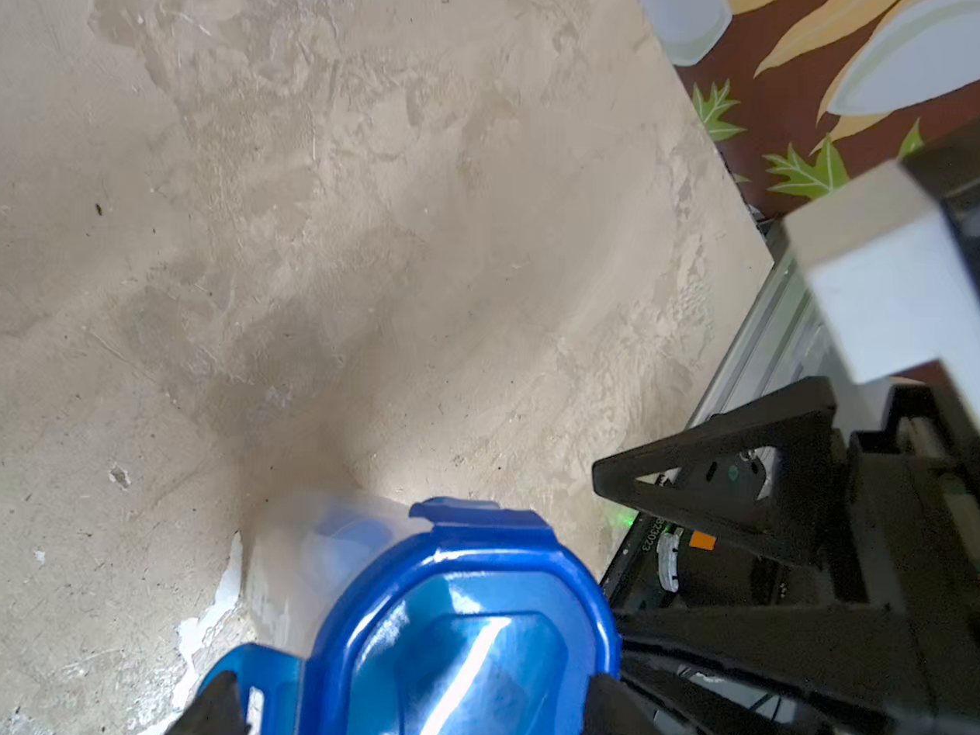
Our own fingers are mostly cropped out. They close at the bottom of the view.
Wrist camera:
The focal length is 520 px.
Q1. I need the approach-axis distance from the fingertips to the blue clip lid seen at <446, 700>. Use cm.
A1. 1.4 centimeters

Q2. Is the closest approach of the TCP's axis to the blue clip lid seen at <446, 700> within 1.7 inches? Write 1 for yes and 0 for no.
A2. 1

